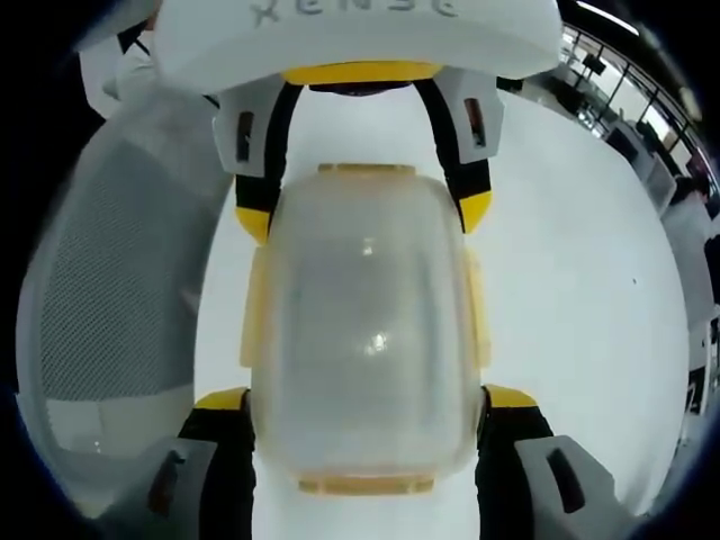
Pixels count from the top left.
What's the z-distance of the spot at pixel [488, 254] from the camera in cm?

20.1 cm

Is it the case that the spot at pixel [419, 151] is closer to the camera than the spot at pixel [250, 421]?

No

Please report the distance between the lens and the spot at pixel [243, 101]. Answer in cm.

6.9 cm

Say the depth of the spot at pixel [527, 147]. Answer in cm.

27.5 cm

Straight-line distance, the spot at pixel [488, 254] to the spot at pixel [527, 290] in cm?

5.3 cm

